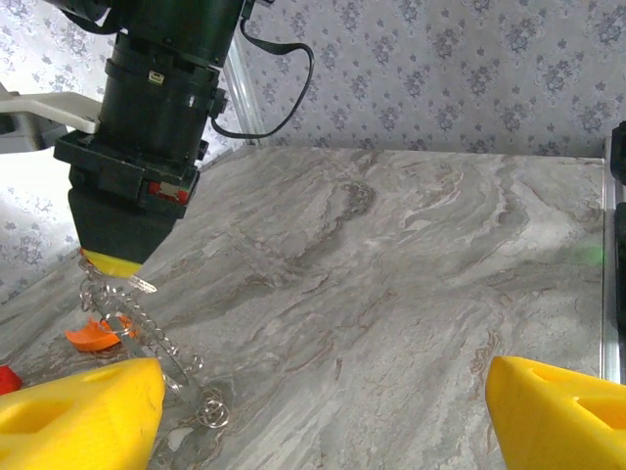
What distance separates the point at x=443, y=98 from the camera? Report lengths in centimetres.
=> 70.4 cm
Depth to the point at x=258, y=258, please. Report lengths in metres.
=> 0.514 m
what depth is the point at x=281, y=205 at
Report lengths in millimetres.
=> 628 mm
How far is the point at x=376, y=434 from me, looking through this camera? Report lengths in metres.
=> 0.293 m
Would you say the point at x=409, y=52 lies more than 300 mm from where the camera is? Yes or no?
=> Yes
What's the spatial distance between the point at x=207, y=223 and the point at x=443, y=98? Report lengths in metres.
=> 0.479 m
